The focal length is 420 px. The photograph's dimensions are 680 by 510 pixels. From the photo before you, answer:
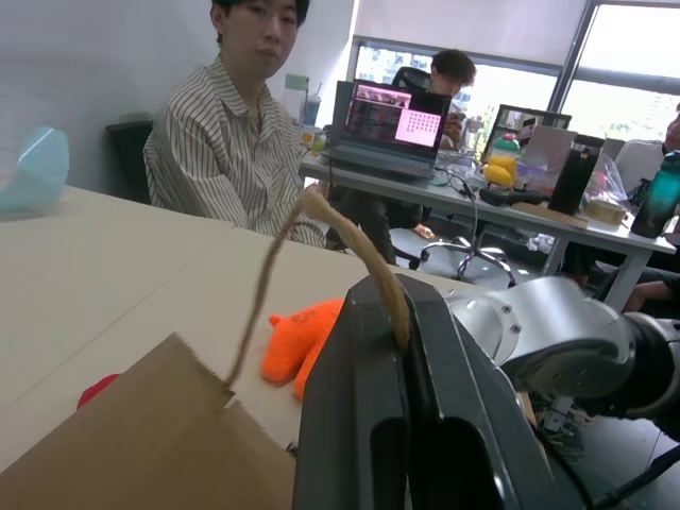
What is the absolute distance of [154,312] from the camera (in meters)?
0.444

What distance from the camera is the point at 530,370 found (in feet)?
0.786

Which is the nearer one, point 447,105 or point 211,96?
point 211,96

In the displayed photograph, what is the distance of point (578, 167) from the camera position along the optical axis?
3.536 feet

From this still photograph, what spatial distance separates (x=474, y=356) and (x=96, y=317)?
1.490ft

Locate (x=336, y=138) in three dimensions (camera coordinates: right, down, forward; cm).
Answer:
(-3.5, -38.0, 132.7)

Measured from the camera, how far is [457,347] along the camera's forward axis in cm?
6.6

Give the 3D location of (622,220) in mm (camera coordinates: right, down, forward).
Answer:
(735, -101, 1116)

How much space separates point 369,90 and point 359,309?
4.249 feet

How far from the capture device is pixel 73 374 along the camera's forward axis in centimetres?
34.7

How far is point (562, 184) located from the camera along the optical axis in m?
1.108

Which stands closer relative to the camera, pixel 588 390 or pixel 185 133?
pixel 588 390

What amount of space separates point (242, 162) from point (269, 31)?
268mm

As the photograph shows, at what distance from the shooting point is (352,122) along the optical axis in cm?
130.1

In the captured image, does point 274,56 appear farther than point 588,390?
Yes

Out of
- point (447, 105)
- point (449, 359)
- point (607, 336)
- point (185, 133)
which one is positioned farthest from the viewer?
point (447, 105)

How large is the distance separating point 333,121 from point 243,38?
49.8 centimetres

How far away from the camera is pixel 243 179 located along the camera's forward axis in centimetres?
90.1

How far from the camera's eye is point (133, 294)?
1.533 feet

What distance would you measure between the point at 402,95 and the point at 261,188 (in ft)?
1.895

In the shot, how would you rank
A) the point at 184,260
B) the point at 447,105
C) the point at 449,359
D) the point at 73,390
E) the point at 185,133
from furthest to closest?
the point at 447,105 → the point at 185,133 → the point at 184,260 → the point at 73,390 → the point at 449,359

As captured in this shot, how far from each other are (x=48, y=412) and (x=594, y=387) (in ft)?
1.255

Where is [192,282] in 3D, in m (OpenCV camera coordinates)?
(-0.191, 0.030, 0.514)
